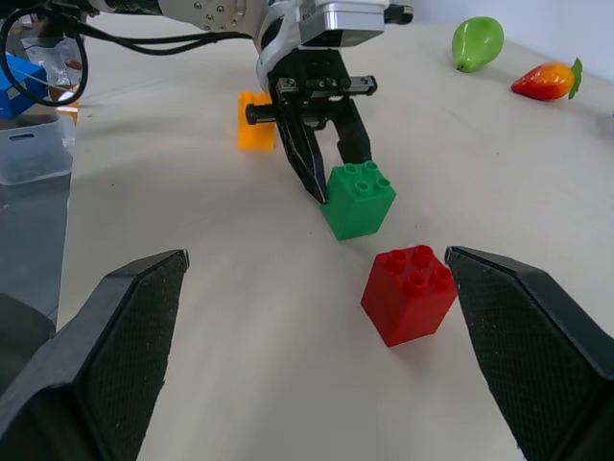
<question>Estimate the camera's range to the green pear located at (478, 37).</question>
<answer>Approximately 57.1 cm.</answer>
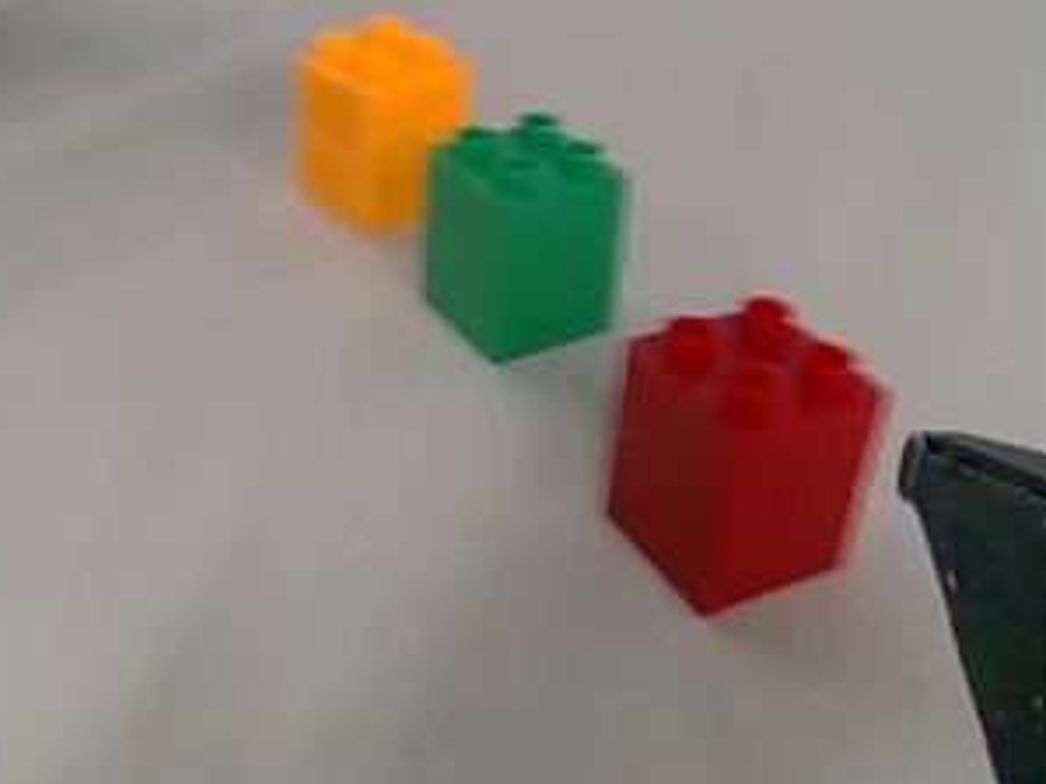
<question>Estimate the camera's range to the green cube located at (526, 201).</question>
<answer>Approximately 26.9 cm.</answer>
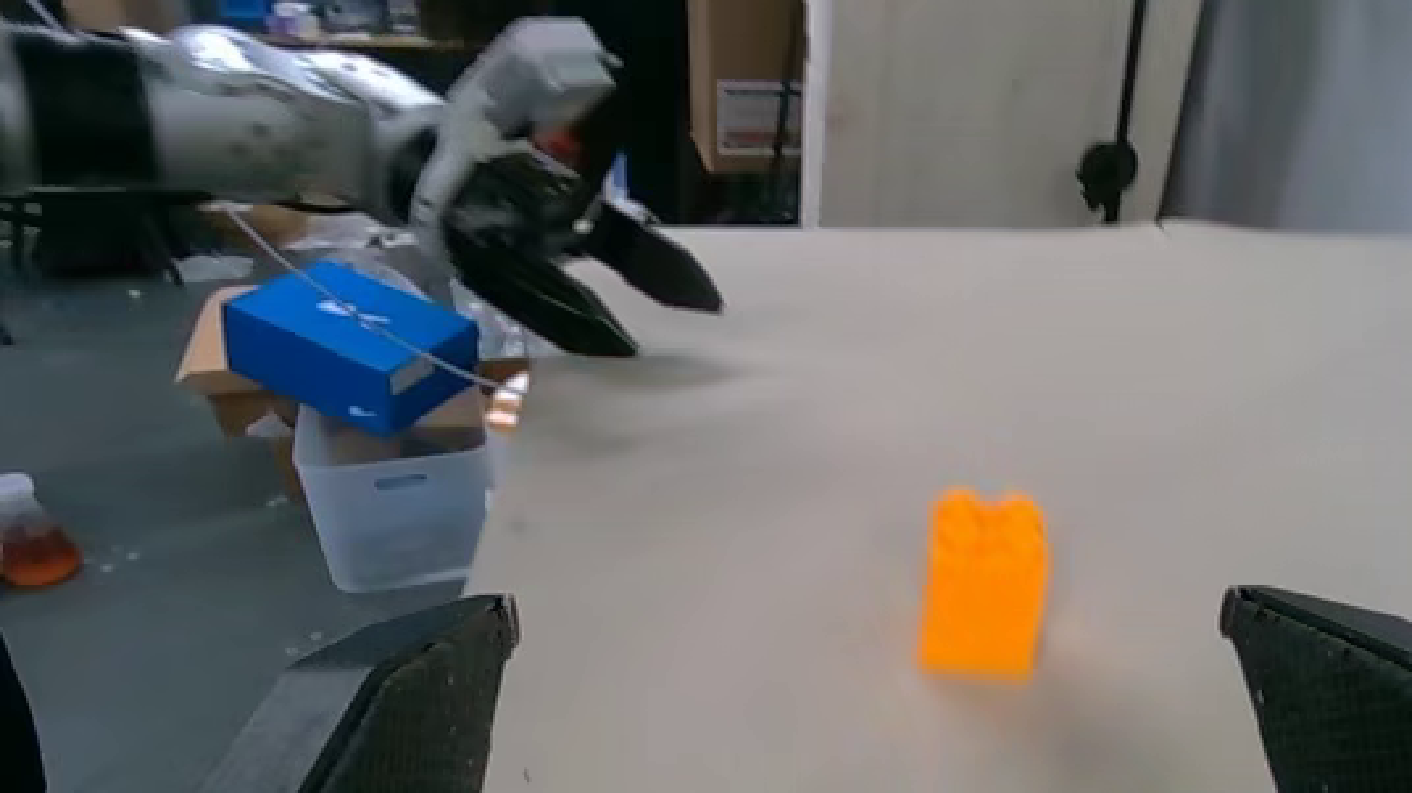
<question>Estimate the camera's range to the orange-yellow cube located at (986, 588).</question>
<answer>Approximately 26.8 cm.</answer>
